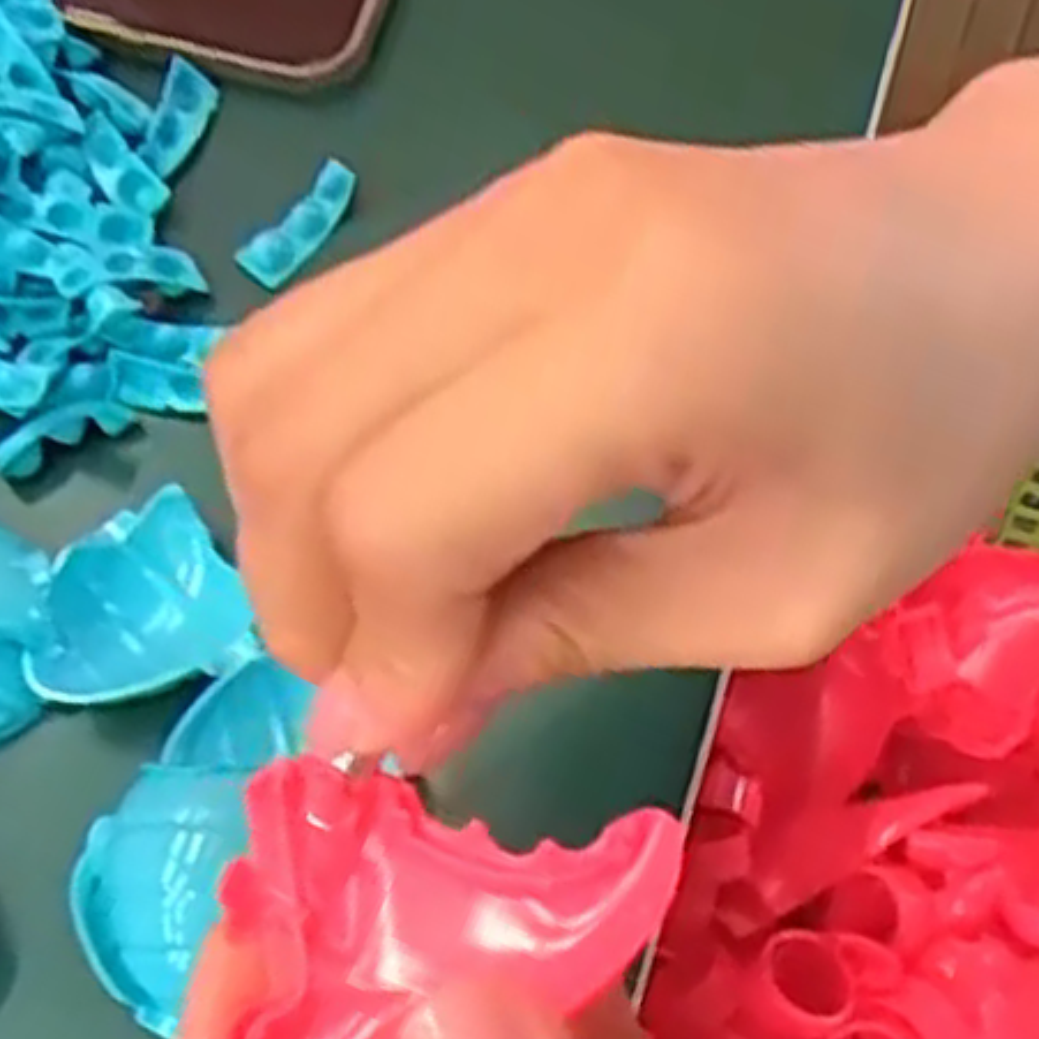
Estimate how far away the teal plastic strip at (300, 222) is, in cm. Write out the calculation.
Edge pixels: (251, 280), (355, 175)
True span ≈ 3.1 cm
Span in the image = sqrt((355 - 251)^2 + (280 - 175)^2) = 148 px
Focal length ≈ 1540 px
Distance from the camera = focal length * true span / span in the image = 1540 * 3.1 / 148 = 32.3 cm
